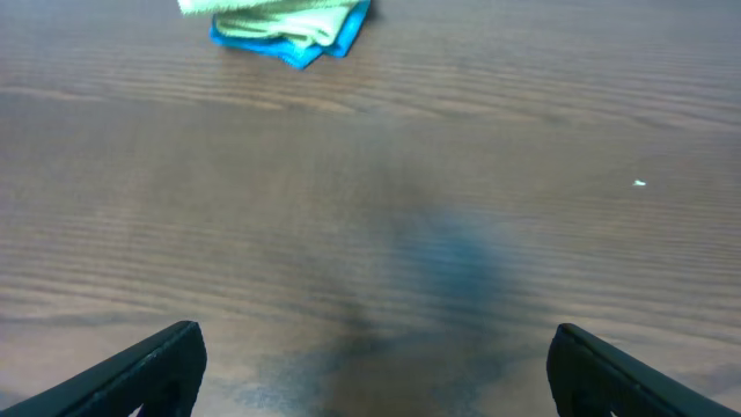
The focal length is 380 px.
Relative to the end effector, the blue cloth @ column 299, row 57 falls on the left.
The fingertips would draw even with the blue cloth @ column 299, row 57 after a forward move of 305mm.
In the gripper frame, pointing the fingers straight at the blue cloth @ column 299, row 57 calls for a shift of 68mm left and 46mm up.
